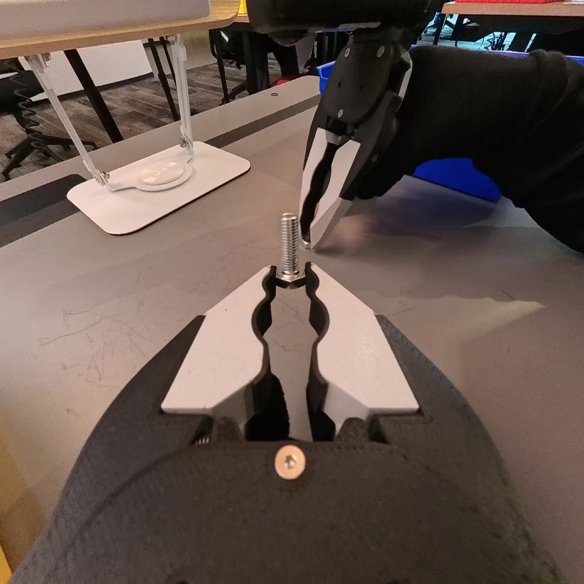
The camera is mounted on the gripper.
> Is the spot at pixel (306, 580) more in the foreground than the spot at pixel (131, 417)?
Yep.
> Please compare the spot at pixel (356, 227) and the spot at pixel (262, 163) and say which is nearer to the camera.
The spot at pixel (356, 227).
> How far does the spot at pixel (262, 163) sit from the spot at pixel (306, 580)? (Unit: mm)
Approx. 436 mm.
